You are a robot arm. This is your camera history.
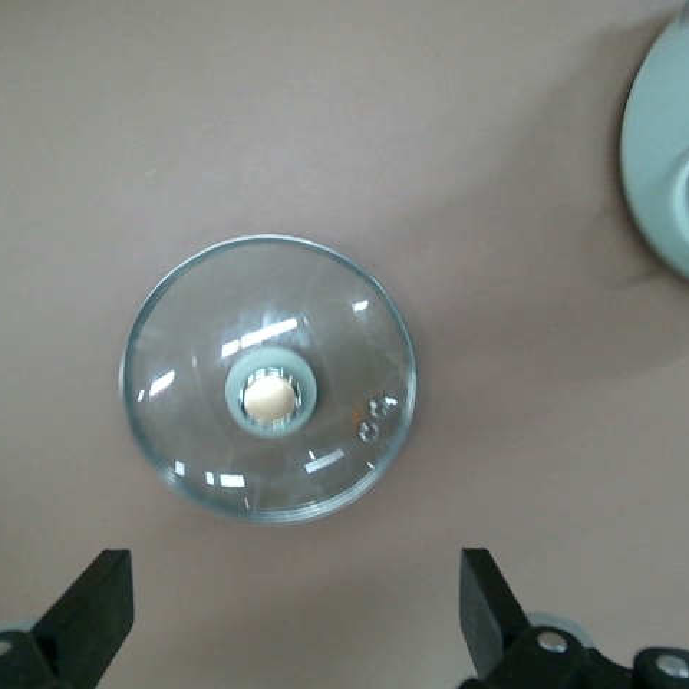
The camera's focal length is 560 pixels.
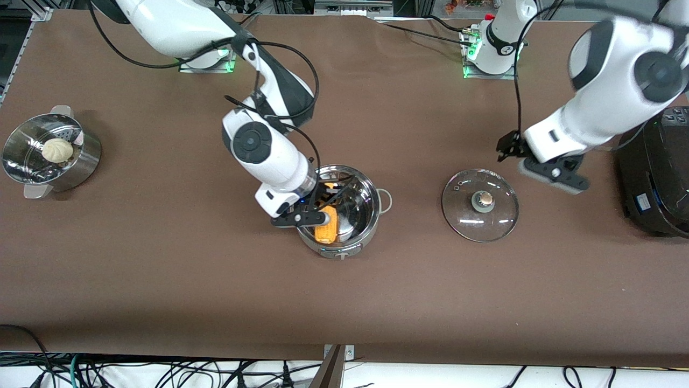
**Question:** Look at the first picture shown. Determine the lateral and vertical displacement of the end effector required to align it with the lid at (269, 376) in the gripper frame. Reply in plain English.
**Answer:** Pointing the fingers straight at the lid at (269, 376) calls for a shift of 0.038 meters left and 0.020 meters up.

